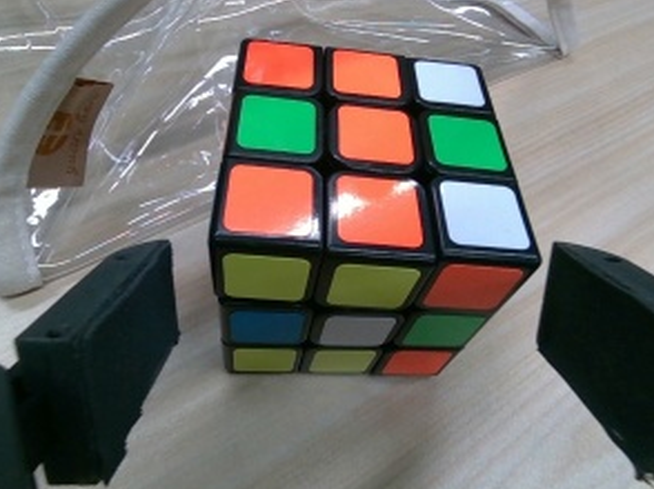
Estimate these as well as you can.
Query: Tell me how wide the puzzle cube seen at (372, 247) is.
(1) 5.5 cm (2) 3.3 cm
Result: 1
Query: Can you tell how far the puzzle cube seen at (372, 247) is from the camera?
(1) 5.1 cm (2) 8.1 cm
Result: 2
